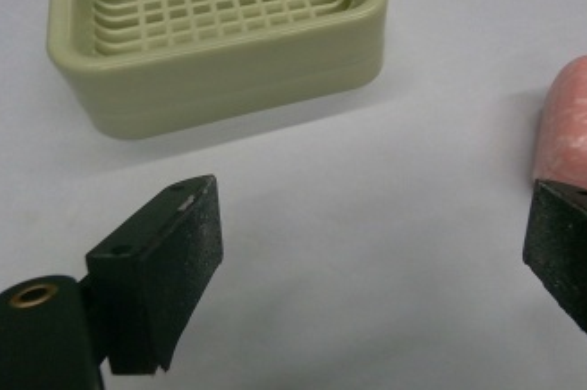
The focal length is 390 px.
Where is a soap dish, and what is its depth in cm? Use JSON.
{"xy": [194, 43], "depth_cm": 12.9}
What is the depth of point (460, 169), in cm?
14.4
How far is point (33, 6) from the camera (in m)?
0.19
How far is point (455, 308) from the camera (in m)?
0.12
